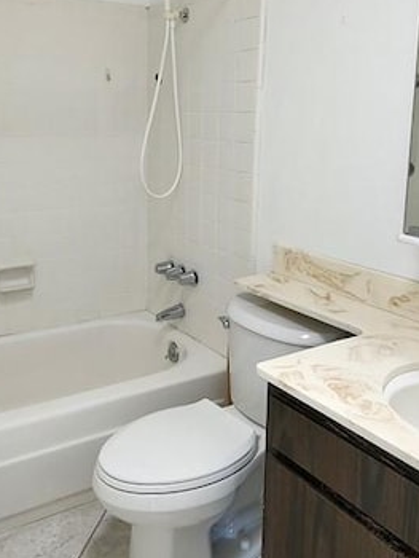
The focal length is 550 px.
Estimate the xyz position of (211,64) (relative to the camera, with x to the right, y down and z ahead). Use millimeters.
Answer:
(2, -848, 2055)

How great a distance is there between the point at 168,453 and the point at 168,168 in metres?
1.33

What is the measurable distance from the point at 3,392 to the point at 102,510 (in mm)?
740

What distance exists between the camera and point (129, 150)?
100 inches

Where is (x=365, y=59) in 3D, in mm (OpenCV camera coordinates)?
(435, -623, 1496)

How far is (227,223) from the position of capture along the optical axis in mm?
2113

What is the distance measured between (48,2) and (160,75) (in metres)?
0.58

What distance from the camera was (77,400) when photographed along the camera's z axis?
188cm

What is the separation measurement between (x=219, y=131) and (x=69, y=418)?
3.84 feet

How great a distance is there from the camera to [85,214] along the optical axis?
2503 millimetres

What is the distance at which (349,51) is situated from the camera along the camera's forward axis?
60.5 inches

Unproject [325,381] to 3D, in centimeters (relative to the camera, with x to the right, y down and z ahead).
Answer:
(23, 20, 116)

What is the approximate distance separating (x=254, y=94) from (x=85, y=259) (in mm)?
1148

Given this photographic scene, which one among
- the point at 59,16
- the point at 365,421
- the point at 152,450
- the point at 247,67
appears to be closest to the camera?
the point at 365,421

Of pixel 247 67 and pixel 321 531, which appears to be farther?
pixel 247 67

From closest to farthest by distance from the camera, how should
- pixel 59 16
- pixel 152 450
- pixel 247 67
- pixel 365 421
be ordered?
1. pixel 365 421
2. pixel 152 450
3. pixel 247 67
4. pixel 59 16

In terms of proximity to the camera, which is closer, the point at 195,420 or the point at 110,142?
the point at 195,420

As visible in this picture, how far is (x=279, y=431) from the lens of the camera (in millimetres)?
1256

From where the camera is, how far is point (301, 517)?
1.23 m

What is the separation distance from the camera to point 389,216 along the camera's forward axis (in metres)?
1.52

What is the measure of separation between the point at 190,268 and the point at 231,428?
0.88 meters

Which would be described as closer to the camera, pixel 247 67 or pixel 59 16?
pixel 247 67

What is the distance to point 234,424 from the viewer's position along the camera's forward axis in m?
1.68
